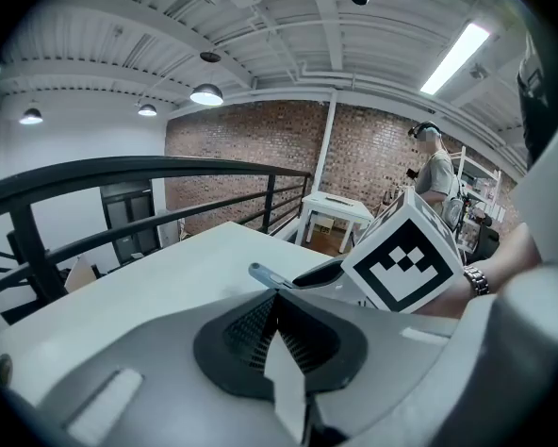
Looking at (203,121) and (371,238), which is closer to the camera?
(371,238)

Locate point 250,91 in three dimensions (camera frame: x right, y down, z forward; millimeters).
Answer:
(-622, -2903, 2428)

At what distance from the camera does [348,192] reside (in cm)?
247.6

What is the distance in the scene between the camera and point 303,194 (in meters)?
2.69

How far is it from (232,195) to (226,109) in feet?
7.43

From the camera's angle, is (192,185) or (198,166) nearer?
(198,166)

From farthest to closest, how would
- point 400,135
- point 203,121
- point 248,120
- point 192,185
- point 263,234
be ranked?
point 192,185 → point 203,121 → point 248,120 → point 400,135 → point 263,234

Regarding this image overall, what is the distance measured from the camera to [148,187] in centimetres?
438.6

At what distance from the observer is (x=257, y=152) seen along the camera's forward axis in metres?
2.98

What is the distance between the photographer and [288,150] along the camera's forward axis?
270.5 centimetres

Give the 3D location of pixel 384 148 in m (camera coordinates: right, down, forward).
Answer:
(1.818, -1.297, 1.983)

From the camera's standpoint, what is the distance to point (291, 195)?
2922mm

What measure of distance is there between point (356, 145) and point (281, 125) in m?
1.53

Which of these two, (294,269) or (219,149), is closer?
(294,269)

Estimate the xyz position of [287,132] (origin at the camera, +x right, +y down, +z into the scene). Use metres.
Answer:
(0.183, -1.841, 2.600)

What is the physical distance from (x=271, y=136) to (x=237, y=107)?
51.72 inches

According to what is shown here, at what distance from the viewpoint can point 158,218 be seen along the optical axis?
1.465ft

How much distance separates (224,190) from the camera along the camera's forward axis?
3650 mm

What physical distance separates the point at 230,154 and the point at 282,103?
1.70 m

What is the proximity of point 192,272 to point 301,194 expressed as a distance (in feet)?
8.33

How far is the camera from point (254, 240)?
43.5cm

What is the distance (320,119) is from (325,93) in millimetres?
510

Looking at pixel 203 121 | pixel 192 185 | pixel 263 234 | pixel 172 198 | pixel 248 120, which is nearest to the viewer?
pixel 263 234
